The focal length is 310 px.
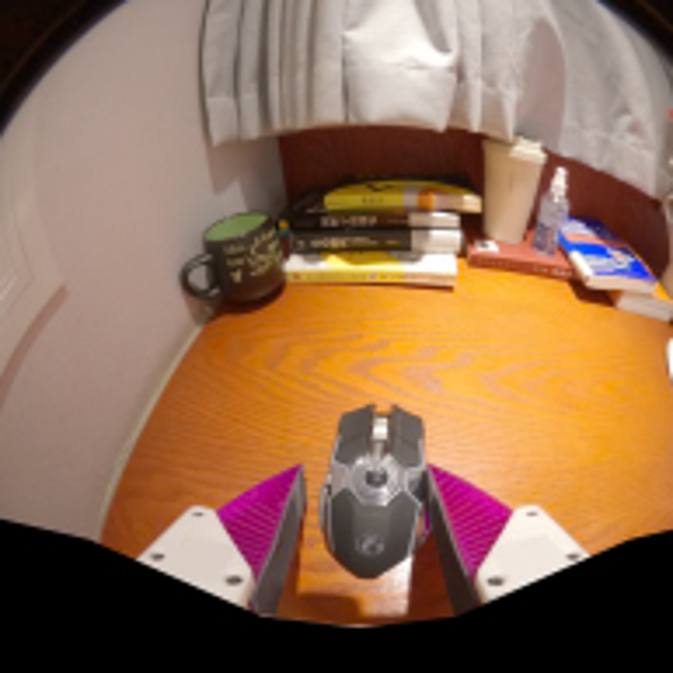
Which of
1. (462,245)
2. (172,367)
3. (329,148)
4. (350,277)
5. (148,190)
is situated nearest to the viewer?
(148,190)

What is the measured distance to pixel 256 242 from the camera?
310 mm

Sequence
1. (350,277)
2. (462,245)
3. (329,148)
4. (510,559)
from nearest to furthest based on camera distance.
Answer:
(510,559)
(350,277)
(462,245)
(329,148)

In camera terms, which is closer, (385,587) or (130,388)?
(385,587)

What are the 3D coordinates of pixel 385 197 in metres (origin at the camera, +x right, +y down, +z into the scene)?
(0.060, -0.182, 0.363)

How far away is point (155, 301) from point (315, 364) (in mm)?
183

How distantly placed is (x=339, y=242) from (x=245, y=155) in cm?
20.8

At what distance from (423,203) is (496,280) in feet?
0.449

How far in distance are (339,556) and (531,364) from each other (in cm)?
23.8

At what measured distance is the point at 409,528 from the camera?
14.6 cm

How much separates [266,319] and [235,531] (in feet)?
0.906

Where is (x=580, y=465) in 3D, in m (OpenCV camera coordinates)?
(0.193, 0.101, 0.166)

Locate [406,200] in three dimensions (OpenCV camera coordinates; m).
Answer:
(0.086, -0.175, 0.356)

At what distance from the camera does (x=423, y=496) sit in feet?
0.520

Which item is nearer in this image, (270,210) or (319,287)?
(319,287)

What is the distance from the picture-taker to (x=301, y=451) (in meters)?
0.221

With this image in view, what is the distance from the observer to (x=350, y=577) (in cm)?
14.8

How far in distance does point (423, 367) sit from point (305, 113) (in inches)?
11.17

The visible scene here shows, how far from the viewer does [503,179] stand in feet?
1.043

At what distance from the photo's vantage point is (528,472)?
0.177 meters

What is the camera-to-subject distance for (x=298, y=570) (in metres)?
0.154

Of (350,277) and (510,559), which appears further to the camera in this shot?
(350,277)

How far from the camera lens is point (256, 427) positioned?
0.793 ft
